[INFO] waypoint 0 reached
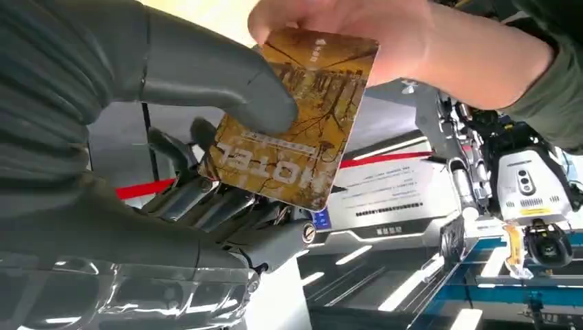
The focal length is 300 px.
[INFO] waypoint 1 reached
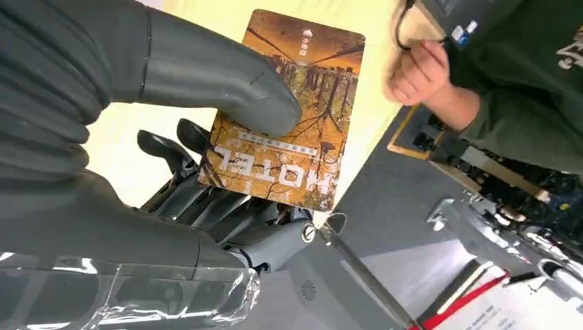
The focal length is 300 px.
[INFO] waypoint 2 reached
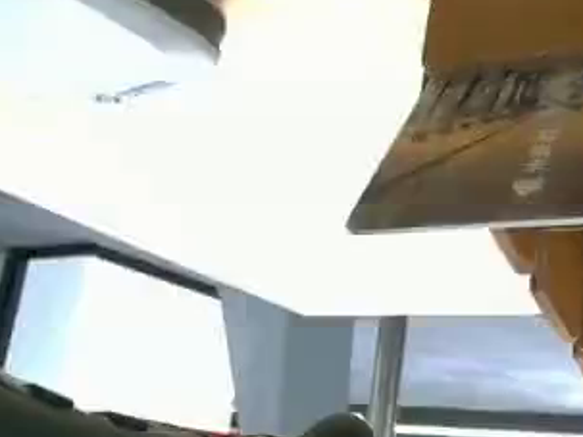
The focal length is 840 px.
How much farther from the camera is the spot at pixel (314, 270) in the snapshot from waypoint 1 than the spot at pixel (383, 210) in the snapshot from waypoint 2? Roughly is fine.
123 cm.

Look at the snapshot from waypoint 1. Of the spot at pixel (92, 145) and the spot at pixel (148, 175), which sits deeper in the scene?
The spot at pixel (148, 175).

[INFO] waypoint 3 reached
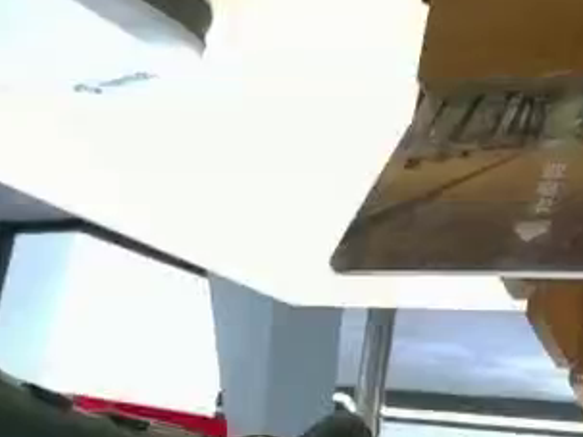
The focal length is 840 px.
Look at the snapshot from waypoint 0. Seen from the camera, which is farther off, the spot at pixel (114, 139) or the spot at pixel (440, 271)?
The spot at pixel (440, 271).

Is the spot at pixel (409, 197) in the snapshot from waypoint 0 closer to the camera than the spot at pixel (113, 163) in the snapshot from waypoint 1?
No.

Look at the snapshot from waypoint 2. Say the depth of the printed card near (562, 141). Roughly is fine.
Approximately 11 cm.

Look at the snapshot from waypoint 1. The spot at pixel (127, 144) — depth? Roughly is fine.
Approximately 31 cm.

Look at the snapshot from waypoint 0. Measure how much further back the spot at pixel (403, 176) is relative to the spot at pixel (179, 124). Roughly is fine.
Approximately 323 cm.

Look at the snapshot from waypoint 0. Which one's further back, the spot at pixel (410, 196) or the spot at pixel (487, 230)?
The spot at pixel (410, 196).

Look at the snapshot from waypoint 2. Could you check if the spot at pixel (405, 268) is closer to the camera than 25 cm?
No.

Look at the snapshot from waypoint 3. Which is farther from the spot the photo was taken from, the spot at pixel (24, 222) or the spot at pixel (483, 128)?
The spot at pixel (24, 222).

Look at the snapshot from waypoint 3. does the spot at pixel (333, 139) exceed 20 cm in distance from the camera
Yes.

